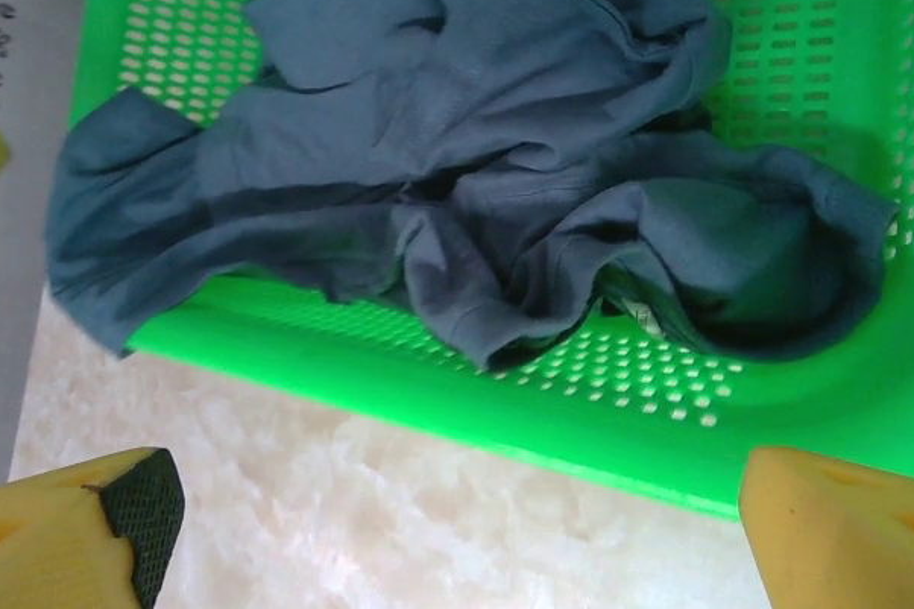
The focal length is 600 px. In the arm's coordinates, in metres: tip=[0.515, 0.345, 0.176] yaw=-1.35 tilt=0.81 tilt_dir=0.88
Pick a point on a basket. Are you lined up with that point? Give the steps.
Basket: at (822, 47)
Going straight down, the gripper lands at: (597, 430)
Error right in the picture ~ 0.056 m
Error up in the picture ~ 0.125 m
Picture right, in the arm's axes = (cos(yaw), sin(yaw)) = (cos(-1.35), sin(-1.35)) = (0.219, -0.976)
Picture up, in the arm's axes = (-sin(yaw), cos(yaw)) = (0.976, 0.219)
Move = error right * picture right + error up * picture up = 0.056 * (0.219, -0.976) + 0.125 * (0.976, 0.219) = (0.134, -0.027) m
Target = tip + move = (0.515, 0.345) + (0.134, -0.027) = (0.649, 0.318) m
Distance to move = sqrt(0.134**2 + (-0.027)**2) = 0.137 m
Lined up (within 0.02 m)? 0.137 >= 0.02, so no
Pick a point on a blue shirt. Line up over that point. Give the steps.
Blue shirt: at (472, 137)
Going straight down, the gripper lands at: (597, 430)
Error right in the picture ~ -0.058 m
Error up in the picture ~ 0.097 m
Picture right, in the arm's axes = (cos(yaw), sin(yaw)) = (cos(-1.35), sin(-1.35)) = (0.219, -0.976)
Picture up, in the arm's axes = (-sin(yaw), cos(yaw)) = (0.976, 0.219)
Move = error right * picture right + error up * picture up = -0.058 * (0.219, -0.976) + 0.097 * (0.976, 0.219) = (0.082, 0.078) m
Target = tip + move = (0.515, 0.345) + (0.082, 0.078) = (0.597, 0.423) m
Distance to move = sqrt(0.082**2 + 0.078**2) = 0.113 m
Already lined up (within 0.02 m)? 0.113 >= 0.02, so no
